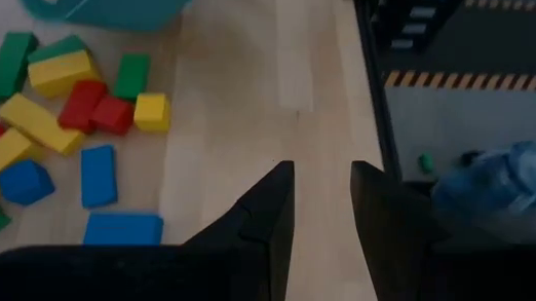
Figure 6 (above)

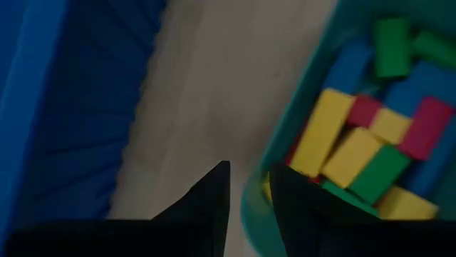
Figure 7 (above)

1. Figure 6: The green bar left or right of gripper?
left
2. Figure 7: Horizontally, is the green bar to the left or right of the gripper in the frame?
right
